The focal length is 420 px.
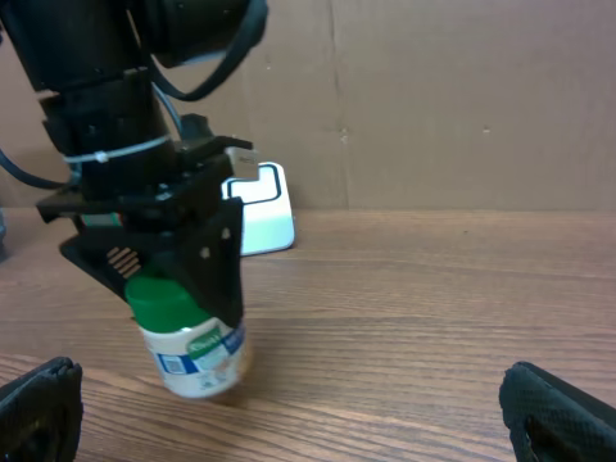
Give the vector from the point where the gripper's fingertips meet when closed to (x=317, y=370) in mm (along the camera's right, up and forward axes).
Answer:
(9, -84, 258)

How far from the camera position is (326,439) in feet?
0.954

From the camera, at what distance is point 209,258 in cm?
23.6

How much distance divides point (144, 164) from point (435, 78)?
441 mm

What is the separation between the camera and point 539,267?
44.8 cm

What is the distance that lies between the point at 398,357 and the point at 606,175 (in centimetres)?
38.8

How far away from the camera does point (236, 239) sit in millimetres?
258

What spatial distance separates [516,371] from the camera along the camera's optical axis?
0.090 metres

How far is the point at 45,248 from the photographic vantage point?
2.155 ft

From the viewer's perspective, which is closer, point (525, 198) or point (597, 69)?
point (597, 69)

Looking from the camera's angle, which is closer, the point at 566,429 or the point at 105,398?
the point at 566,429

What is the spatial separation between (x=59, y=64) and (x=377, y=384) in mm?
297

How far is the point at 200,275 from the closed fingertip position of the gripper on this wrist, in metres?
0.147

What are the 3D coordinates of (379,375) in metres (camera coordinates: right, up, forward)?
(0.058, -0.117, 0.339)

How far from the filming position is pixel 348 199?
0.651 metres

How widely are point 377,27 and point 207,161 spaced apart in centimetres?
38.8

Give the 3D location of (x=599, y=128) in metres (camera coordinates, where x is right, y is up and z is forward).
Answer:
(0.355, 0.124, 0.505)

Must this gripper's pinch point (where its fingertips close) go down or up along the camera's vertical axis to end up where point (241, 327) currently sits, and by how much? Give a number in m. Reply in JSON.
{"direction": "down", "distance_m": 0.030}

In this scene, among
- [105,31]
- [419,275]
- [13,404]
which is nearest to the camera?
[13,404]

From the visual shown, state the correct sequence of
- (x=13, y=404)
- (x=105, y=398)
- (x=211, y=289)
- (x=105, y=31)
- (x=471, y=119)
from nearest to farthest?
(x=13, y=404), (x=105, y=31), (x=211, y=289), (x=105, y=398), (x=471, y=119)

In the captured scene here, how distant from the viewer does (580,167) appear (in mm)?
530

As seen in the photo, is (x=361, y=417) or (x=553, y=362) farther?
(x=553, y=362)

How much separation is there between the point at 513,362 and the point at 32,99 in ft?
2.945

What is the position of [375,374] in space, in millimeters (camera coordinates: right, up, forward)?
(55, -117, 341)

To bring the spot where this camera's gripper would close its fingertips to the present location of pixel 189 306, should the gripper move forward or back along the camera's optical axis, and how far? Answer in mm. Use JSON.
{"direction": "forward", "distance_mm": 142}

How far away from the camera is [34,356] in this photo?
16.25 inches

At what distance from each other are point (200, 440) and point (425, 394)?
17.0 centimetres
